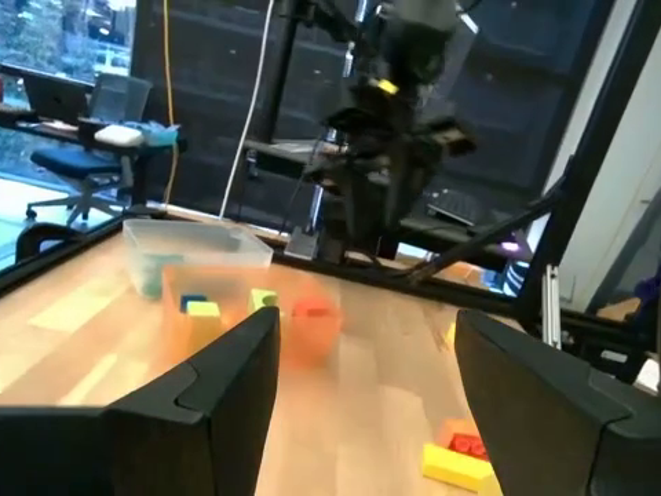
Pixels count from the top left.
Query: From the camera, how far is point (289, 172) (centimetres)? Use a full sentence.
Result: The camera is separated from point (289, 172) by 120.8 centimetres.
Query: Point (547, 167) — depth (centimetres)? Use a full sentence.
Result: The range from the camera to point (547, 167) is 349.6 centimetres.
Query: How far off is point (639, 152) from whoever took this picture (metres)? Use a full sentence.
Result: Relative to the camera, point (639, 152) sits at a depth of 2.992 metres.
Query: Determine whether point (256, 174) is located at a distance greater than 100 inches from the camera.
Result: no
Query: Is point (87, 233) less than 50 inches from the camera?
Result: yes
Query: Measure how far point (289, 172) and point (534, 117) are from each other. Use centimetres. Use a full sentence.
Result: The direct distance between point (289, 172) and point (534, 117) works out to 285.4 centimetres.
